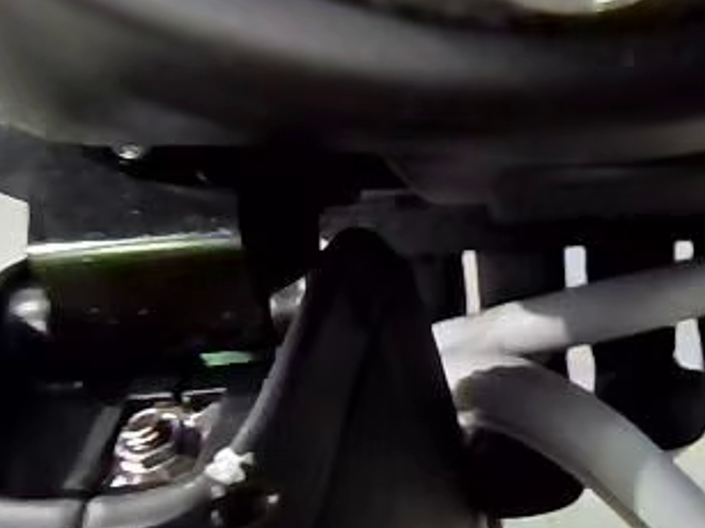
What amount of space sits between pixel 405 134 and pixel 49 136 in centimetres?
2.8

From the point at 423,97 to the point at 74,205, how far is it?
3.2cm

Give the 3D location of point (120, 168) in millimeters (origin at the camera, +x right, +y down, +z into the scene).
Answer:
(-19, -8, 66)

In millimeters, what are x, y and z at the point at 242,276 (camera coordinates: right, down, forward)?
(-9, 1, 64)

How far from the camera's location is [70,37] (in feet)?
0.17

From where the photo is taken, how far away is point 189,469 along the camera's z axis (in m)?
0.06

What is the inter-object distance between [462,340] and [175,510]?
0.201ft

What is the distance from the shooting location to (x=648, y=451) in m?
0.09

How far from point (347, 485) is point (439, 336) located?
0.164ft

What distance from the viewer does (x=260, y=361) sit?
0.221 ft

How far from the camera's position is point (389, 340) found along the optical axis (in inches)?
2.65

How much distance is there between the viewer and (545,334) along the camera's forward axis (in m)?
0.10

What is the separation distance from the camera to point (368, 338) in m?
0.07

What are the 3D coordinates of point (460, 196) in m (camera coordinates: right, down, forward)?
(0.011, -0.007, 0.069)

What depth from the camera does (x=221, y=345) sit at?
67 mm

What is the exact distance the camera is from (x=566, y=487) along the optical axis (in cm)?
9.2

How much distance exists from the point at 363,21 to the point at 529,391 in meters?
0.06

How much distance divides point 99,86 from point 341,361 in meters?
0.03
